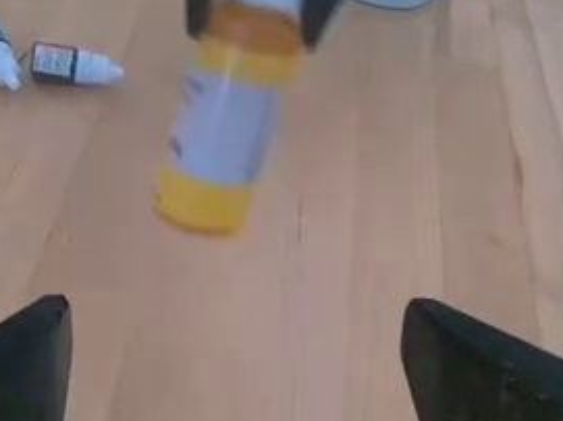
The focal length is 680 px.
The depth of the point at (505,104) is 18.1 inches.
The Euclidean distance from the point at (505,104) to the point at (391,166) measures 4.6 inches.
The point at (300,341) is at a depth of 11.8 inches.
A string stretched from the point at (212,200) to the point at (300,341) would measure 3.7 inches.
